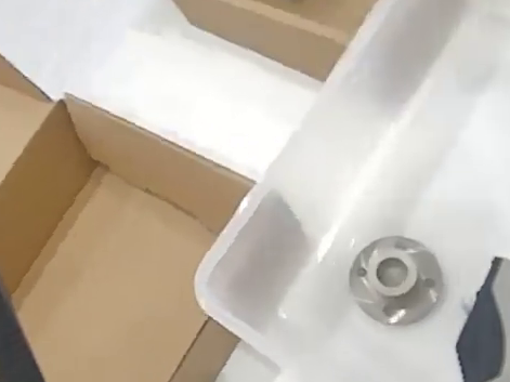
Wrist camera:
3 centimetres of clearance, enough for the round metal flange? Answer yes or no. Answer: no
